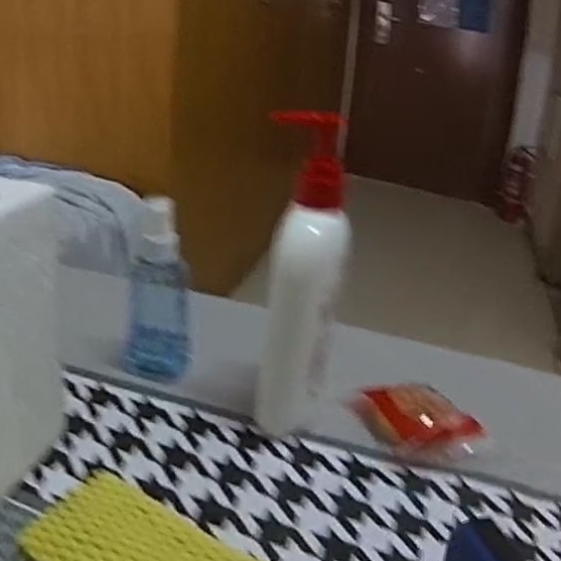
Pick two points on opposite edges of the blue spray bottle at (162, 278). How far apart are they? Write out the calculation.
True size ≈ 13.1 cm
Edge pixels: (154, 380), (170, 199)
Apparent size = √((170 - 154)² + (380 - 199)²) = 182 px
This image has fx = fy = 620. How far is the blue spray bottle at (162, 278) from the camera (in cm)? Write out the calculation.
Depth = focal length × true size / apparent size = 620 × 13.1 / 182 = 44.6 cm
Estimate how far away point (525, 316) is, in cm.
220.2
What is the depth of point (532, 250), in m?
2.844
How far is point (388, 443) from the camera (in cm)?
38.1
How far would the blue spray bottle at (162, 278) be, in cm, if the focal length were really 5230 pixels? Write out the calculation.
Depth = focal length × true size / apparent size = 5230 × 13.1 / 182 = 376.4 cm
